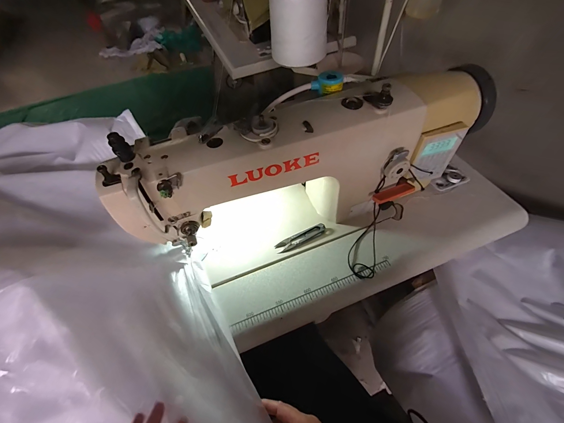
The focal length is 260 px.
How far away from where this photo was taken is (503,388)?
0.466m

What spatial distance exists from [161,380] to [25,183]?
48.0cm

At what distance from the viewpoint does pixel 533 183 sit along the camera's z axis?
0.634m

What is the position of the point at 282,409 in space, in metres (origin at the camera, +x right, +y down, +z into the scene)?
(0.001, 0.257, 0.335)

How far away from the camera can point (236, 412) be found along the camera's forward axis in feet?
1.113

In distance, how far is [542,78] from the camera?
0.601 meters

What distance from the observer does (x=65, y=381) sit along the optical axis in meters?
0.344

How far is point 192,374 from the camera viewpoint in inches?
14.06

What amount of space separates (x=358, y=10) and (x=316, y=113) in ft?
3.218

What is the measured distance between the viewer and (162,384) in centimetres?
34.5

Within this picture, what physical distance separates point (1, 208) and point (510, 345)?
101.6cm

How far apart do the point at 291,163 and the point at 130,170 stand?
0.664 feet

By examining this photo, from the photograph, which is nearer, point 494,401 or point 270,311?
point 270,311

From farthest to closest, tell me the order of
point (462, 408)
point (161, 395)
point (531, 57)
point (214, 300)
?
point (531, 57) → point (462, 408) → point (214, 300) → point (161, 395)

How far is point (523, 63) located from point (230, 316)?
2.850 feet

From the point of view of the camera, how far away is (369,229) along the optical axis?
1.612 feet

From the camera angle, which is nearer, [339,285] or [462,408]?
[339,285]

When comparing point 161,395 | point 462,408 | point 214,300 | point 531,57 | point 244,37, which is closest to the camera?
point 161,395

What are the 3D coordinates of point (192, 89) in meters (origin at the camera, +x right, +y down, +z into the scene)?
(-0.841, -1.150, 2.416)

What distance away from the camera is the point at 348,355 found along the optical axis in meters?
1.058

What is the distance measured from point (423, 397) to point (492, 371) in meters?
0.142

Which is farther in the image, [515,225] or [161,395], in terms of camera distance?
[515,225]

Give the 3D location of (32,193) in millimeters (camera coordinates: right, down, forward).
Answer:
(-496, -36, 511)
